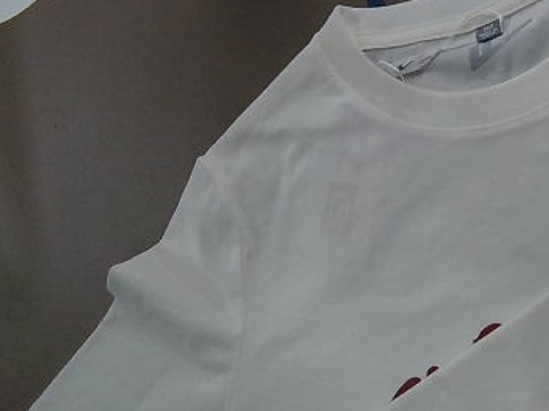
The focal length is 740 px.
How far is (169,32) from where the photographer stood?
52.2cm

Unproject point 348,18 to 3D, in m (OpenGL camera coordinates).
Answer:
(0.044, 0.111, -0.431)

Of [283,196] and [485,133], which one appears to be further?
[283,196]

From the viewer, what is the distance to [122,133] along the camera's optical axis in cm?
53.7

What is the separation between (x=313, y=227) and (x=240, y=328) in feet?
0.256

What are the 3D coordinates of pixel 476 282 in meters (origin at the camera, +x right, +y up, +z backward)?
(0.100, -0.039, -0.361)

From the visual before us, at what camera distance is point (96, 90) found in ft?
1.838

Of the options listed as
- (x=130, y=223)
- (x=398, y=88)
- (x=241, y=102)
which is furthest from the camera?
(x=130, y=223)

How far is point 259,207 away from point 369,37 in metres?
0.122

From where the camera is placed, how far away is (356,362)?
396mm

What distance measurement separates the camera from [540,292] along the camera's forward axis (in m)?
0.340

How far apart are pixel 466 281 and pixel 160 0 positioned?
30.6cm

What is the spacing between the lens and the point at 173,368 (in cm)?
47.8

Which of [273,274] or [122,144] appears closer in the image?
[273,274]

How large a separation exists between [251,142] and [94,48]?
0.176 metres

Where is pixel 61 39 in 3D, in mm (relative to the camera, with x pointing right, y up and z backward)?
(-165, 131, -594)

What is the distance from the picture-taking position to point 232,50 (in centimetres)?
48.5

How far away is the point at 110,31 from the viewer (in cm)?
56.0

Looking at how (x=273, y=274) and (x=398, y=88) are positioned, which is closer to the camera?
(x=398, y=88)

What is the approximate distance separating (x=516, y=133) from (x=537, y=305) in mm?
87

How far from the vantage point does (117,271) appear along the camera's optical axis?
0.517 m

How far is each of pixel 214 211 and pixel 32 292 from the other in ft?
0.585

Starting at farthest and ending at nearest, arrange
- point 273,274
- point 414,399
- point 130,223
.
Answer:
point 130,223 > point 273,274 > point 414,399
